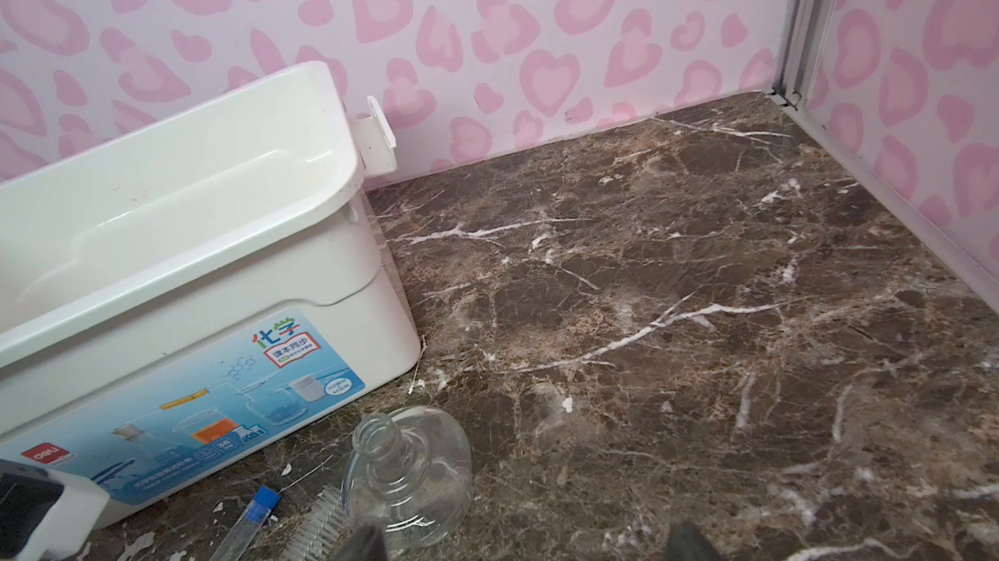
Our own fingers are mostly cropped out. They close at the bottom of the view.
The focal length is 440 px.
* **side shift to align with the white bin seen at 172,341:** left: 7.6 inches
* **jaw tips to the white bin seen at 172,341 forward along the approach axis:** 5.9 inches
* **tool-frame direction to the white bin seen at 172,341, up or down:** down
